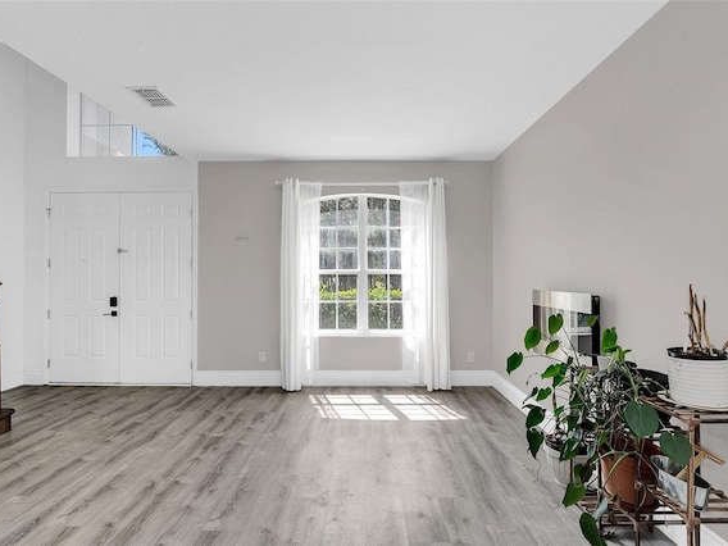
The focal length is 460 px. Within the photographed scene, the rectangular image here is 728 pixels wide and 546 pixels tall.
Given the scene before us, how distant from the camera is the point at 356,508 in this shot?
2613mm

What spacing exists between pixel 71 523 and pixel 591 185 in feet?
12.2

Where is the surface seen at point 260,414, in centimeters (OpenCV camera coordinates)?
(-99, 136, 443)

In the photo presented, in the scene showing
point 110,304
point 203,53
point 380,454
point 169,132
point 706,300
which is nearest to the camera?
point 706,300

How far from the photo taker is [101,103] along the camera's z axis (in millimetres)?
3666

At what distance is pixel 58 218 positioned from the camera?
5658 millimetres

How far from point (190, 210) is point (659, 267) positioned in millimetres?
4892

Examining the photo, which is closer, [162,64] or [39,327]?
[162,64]

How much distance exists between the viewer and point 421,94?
3.49 metres

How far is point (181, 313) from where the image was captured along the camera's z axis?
557 cm

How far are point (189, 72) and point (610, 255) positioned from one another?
118 inches

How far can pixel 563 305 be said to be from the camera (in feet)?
11.3

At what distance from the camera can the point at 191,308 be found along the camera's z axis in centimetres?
556

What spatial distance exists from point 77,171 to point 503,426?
564 cm

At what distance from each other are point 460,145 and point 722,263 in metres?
3.21

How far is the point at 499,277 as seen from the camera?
5286 mm

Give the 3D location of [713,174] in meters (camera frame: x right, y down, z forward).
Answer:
(1.56, -0.44, 2.07)

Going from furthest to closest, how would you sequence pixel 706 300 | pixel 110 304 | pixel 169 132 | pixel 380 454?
pixel 110 304 → pixel 169 132 → pixel 380 454 → pixel 706 300

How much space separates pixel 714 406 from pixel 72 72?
4.02 meters

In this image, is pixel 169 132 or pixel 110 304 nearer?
pixel 169 132

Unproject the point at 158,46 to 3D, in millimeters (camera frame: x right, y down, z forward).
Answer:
(-1234, -1356, 2763)

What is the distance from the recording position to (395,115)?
3965mm

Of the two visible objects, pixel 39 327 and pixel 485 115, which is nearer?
pixel 485 115
